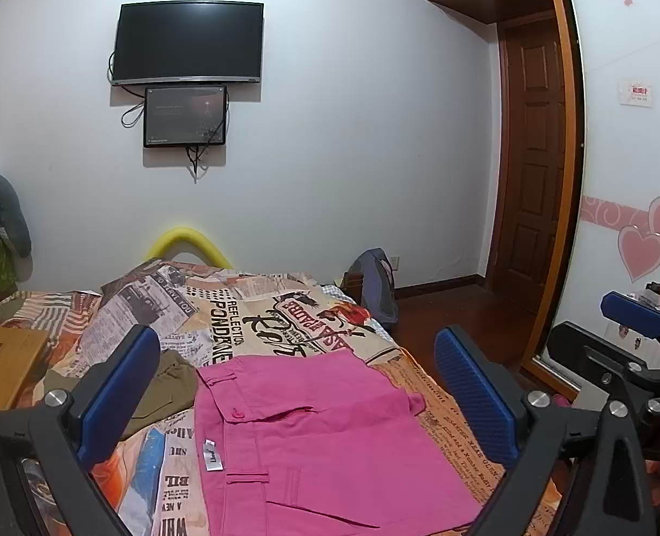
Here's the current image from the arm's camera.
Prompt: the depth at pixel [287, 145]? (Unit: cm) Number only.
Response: 162.6

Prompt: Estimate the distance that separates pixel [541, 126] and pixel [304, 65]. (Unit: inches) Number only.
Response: 62.0

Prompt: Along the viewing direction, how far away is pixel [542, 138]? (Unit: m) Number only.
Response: 1.740

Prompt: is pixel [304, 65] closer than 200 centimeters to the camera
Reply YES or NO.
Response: YES

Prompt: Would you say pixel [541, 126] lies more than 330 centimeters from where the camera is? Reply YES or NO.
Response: NO

